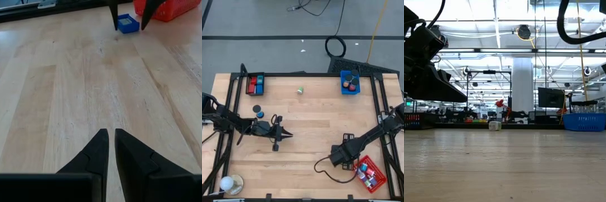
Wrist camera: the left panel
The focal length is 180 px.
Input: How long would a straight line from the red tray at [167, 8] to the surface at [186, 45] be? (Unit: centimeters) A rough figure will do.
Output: 11
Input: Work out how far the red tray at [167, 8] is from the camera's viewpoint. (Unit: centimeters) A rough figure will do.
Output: 37
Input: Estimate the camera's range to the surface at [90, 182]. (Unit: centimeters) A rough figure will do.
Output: 3
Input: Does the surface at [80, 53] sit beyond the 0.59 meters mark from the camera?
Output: no
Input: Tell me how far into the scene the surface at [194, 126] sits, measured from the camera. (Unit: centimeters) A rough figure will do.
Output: 19
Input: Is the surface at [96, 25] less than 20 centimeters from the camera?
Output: no
